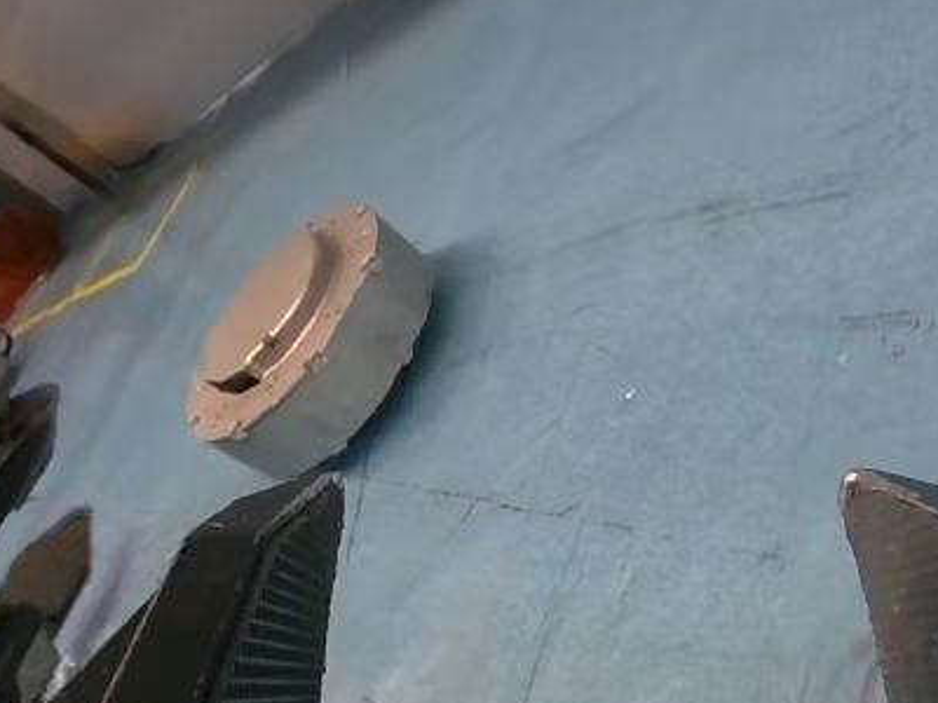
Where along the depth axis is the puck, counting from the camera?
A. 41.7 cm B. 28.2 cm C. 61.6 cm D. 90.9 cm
B. 28.2 cm
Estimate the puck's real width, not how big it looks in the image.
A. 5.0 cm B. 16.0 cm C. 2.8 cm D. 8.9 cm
D. 8.9 cm
